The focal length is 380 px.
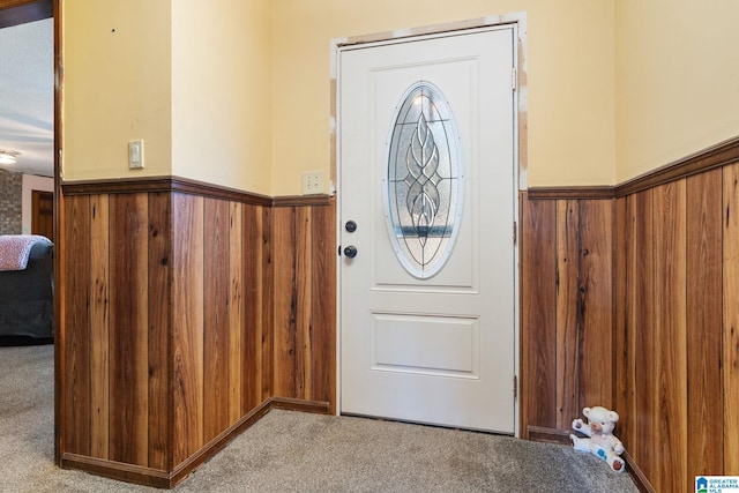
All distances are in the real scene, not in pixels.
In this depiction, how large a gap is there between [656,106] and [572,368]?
3.52 ft

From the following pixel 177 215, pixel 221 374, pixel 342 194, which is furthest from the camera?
pixel 342 194

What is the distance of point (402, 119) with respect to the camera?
1.85m

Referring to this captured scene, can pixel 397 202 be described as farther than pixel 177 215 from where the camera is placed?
Yes

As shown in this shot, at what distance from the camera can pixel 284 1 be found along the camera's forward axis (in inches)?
78.7

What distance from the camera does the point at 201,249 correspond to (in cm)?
151

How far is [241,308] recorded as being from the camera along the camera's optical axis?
178cm

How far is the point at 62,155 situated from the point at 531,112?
1.93m

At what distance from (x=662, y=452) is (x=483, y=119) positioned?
141 centimetres

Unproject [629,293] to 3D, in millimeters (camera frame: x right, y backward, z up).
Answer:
(1018, -1493, -185)

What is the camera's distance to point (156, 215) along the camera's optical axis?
1372 mm

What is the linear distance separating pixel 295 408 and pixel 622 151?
191 cm

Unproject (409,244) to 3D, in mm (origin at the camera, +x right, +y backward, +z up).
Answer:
(192, -1846, 11)

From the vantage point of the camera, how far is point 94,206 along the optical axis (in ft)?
4.75

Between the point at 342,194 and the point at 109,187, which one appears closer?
the point at 109,187

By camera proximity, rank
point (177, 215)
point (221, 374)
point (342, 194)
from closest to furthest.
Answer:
point (177, 215) < point (221, 374) < point (342, 194)

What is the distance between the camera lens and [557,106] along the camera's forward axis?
167cm

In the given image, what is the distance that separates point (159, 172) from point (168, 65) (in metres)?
0.39

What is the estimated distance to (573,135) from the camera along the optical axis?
166 cm

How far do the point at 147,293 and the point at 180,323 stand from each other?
16 cm

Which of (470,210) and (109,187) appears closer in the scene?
(109,187)

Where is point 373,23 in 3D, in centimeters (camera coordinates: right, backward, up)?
(2, -187, 109)

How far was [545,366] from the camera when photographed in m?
1.68
